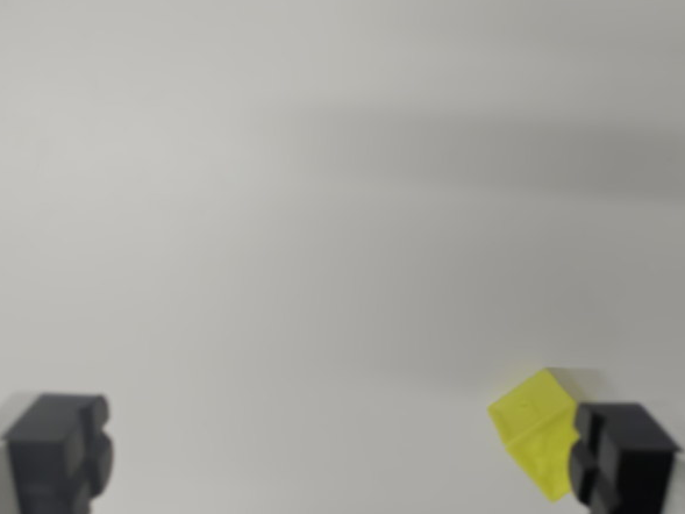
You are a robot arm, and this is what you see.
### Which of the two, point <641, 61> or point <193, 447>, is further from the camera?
point <193, 447>

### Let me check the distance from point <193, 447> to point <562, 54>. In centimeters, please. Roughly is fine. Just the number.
38

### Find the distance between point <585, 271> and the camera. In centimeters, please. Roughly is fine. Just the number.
42

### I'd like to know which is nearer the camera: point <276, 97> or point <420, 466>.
point <276, 97>

